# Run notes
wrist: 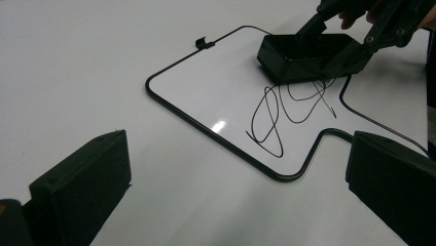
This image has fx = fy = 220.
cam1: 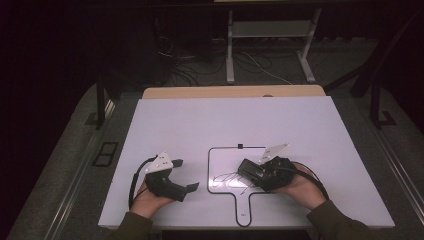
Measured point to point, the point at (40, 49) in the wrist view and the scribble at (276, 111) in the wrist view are 24.6 centimeters apart.
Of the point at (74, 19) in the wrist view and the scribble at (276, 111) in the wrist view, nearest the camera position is the scribble at (276, 111) in the wrist view.
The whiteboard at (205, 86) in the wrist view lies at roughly 21.9 centimeters from the camera.
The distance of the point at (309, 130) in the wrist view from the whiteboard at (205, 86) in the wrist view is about 10.5 centimeters.
